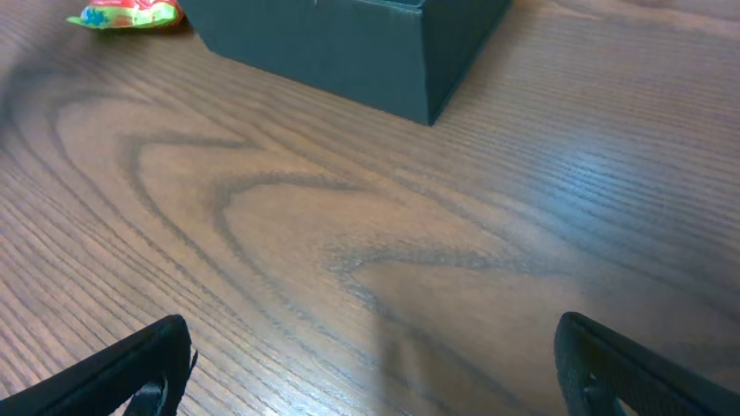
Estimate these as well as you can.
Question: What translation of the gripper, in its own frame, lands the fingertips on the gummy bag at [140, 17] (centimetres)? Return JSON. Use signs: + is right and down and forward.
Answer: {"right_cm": -20.0, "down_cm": -8.6, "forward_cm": 29.1}

